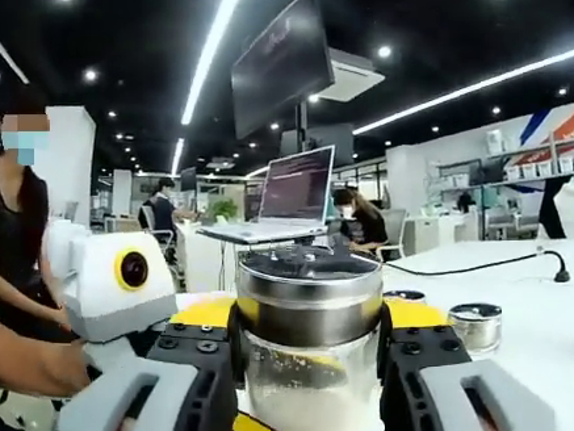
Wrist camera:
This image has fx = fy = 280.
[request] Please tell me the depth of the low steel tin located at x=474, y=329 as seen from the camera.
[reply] Around 14 cm.
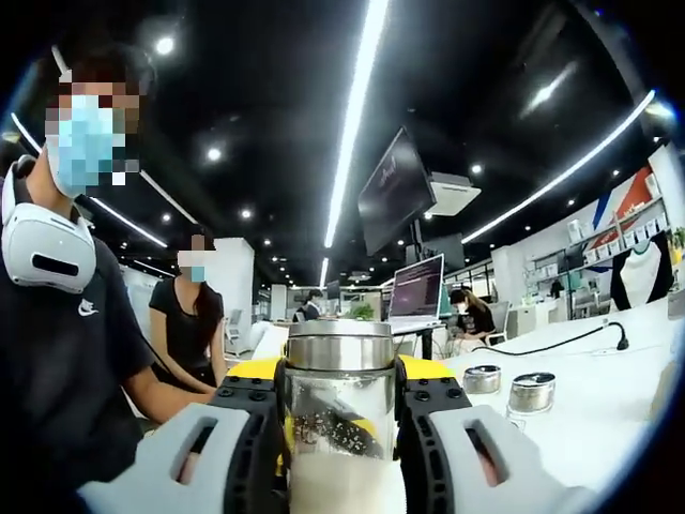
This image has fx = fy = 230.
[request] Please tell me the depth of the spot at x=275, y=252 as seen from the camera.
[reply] Around 603 cm.
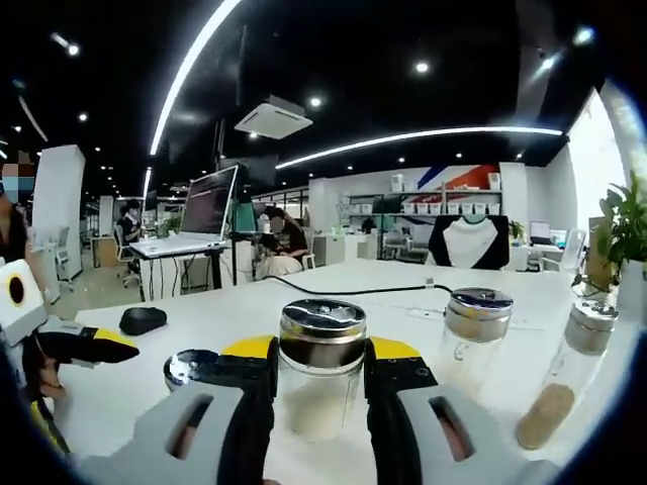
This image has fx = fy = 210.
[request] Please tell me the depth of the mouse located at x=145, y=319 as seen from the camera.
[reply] Around 25 cm.
